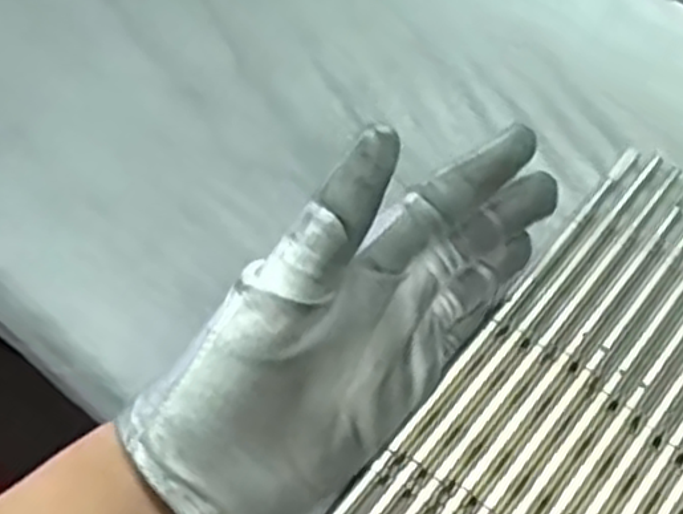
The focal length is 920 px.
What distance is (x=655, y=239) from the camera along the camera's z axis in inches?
14.30

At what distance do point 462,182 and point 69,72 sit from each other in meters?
0.208

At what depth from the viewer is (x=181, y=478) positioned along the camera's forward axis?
0.885 feet

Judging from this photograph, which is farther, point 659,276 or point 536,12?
point 536,12

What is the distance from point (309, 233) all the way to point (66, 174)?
0.174 metres

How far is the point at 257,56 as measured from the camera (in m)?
0.434

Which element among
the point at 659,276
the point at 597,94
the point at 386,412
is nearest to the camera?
the point at 386,412

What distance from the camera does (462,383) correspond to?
13.05 inches

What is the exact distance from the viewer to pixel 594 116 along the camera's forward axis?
0.407m

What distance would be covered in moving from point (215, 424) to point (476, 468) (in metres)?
0.100

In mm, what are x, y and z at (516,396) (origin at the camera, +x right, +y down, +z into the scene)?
(64, 51, 328)

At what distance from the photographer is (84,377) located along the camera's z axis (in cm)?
35.8

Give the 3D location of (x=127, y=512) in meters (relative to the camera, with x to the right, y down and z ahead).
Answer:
(-0.064, 0.077, 0.279)

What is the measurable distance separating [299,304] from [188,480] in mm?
62

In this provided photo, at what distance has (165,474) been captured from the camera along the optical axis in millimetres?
268

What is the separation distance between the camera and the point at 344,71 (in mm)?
428

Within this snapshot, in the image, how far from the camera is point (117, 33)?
17.01 inches

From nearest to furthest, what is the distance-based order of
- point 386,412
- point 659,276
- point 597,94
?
point 386,412 → point 659,276 → point 597,94

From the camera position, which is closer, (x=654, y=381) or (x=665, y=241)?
(x=654, y=381)

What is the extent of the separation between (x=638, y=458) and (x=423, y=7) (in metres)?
0.240

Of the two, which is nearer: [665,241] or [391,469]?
[391,469]

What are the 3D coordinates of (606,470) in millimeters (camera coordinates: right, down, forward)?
(93, 75, 311)
